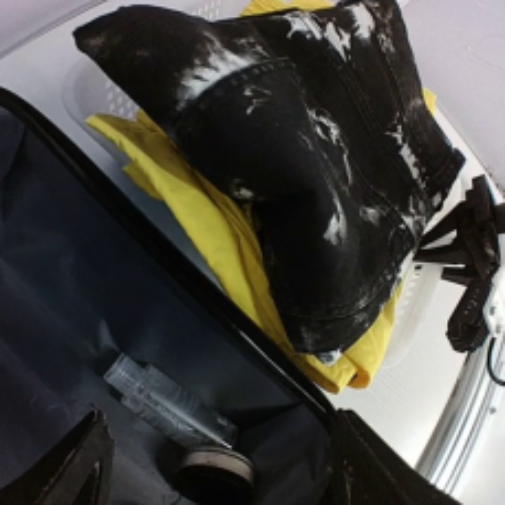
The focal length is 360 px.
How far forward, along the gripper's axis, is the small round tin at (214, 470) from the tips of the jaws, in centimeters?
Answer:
roughly 7.7 centimetres
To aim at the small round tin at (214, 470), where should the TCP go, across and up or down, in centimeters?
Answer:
0.6 centimetres to the left, then 16.5 centimetres down
